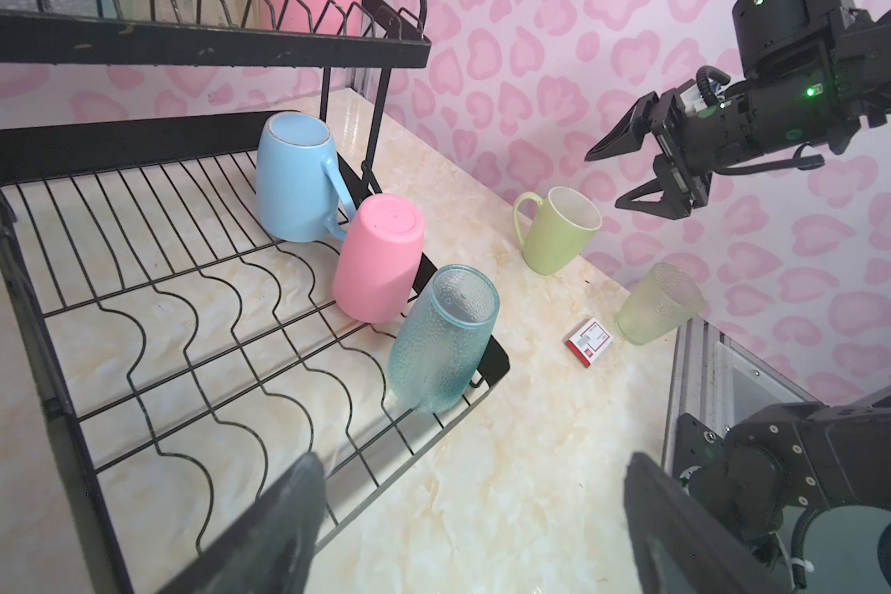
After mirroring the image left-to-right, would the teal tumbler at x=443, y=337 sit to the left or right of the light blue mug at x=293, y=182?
left
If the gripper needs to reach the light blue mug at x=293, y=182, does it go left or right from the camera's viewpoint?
left
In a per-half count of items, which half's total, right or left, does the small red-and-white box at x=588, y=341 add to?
right
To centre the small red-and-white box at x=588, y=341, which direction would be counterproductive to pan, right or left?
left
